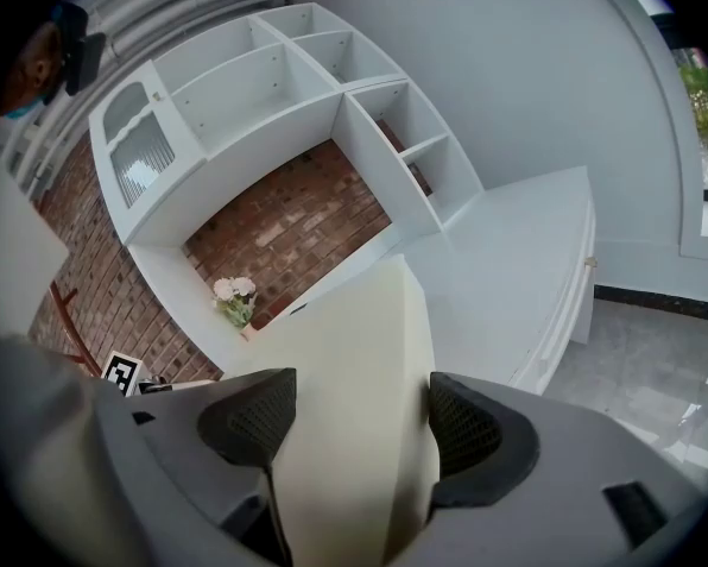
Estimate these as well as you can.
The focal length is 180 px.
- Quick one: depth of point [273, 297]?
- Around 27.1 inches.
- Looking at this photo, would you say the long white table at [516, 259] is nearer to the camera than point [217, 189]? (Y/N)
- Y.
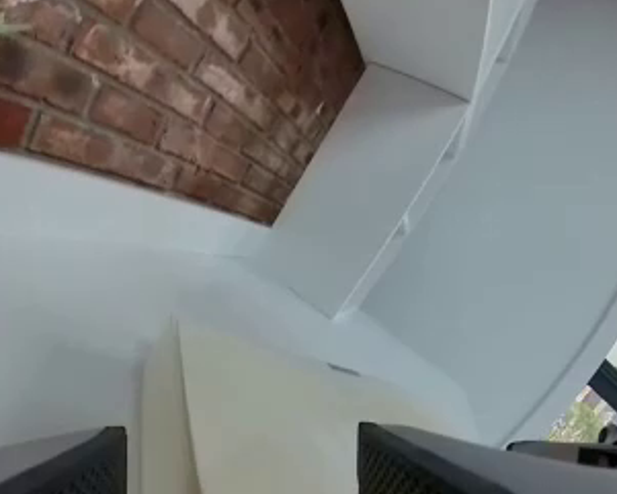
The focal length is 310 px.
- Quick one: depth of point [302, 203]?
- Around 26.3 inches.
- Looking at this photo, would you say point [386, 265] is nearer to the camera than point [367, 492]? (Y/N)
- N.
